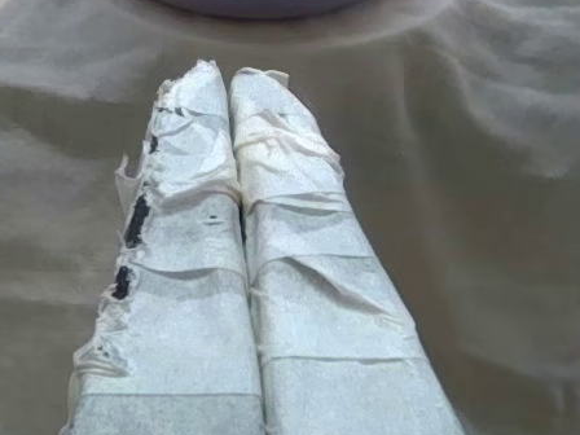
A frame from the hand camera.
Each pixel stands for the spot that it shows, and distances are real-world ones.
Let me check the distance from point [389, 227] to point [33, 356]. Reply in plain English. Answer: The vector from point [389, 227] to point [33, 356] has a length of 19.9 centimetres.
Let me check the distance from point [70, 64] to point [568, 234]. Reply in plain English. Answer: The vector from point [70, 64] to point [568, 234] has a length of 28.3 centimetres.
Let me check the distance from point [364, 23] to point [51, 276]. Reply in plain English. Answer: The vector from point [364, 23] to point [51, 276] has a length of 20.5 centimetres.
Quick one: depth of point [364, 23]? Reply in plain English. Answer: The camera sees point [364, 23] at a depth of 43.6 centimetres.
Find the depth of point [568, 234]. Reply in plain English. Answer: The distance from the camera to point [568, 234] comes out to 48.6 centimetres.
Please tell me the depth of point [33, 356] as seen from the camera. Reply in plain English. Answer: From the viewpoint of this photo, point [33, 356] is 42.5 centimetres away.
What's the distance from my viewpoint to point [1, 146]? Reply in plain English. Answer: Point [1, 146] sits 39.3 centimetres from the camera.
